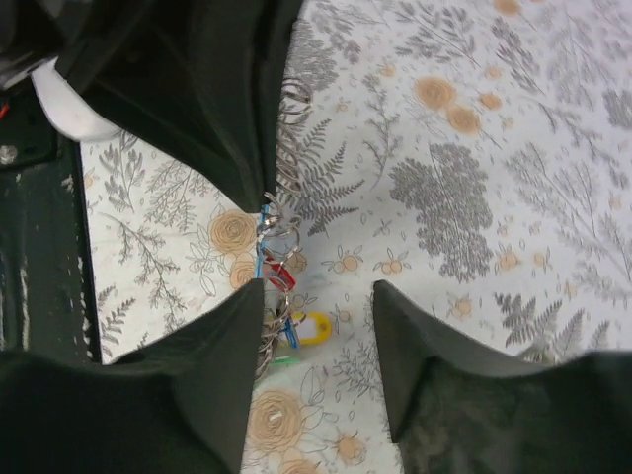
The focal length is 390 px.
> The spot at pixel <479, 165> is less than 71 cm from camera, true?
Yep.
> Tell me by how much the spot at pixel <183, 215> is farther from the camera than the spot at pixel <158, 81>. Use centimeters. Reply in plain English.
Depth difference is 19.6 cm.
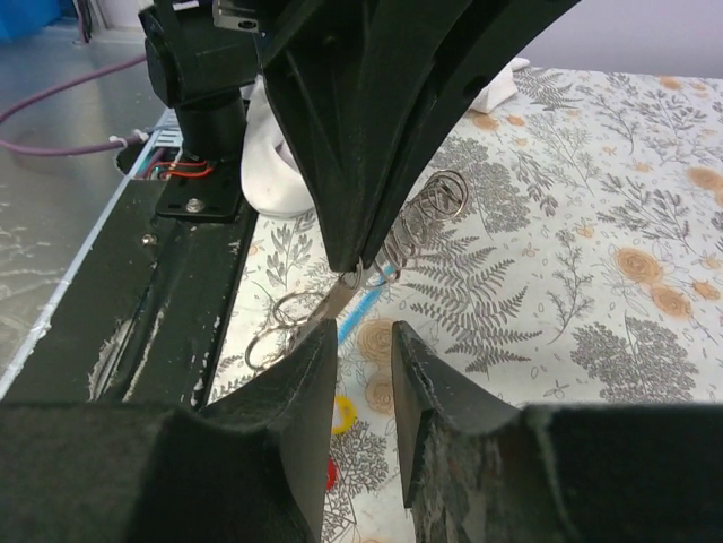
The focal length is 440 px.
> The spot at pixel <399, 316> is less than 60 cm from camera, true?
Yep.
> Tell me by how much the spot at pixel <633, 114> is farther from the camera than the spot at pixel <541, 29>. Use centimeters. Reply in plain English.
Depth difference is 43.2 cm.
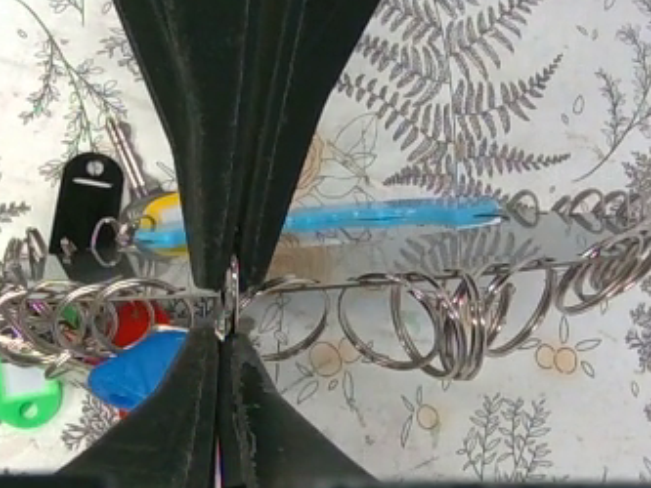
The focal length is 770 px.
> The spot at pixel <294, 344> is less than 16 cm from camera, true?
Nope.
